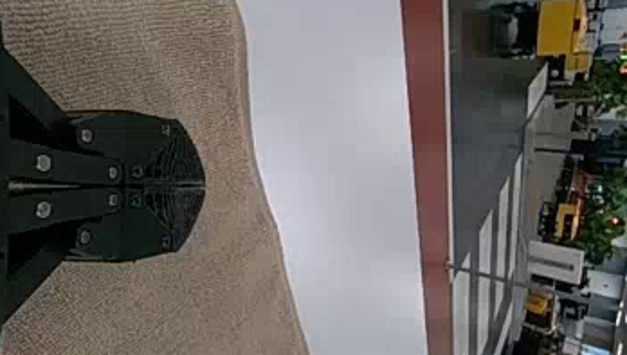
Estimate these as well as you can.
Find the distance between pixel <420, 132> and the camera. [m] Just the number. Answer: 2.72
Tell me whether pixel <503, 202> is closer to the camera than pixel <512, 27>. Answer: No.
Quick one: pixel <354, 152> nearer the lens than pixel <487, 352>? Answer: Yes.
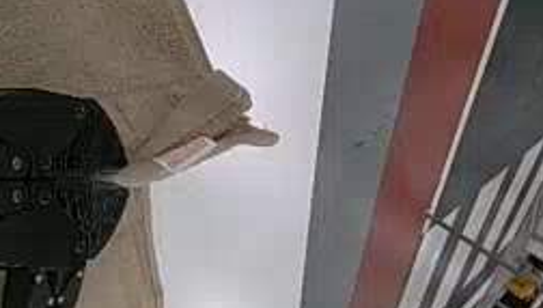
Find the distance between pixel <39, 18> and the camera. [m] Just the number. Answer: 0.30
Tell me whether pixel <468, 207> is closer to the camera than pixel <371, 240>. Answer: No.
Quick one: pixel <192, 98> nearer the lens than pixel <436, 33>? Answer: Yes.
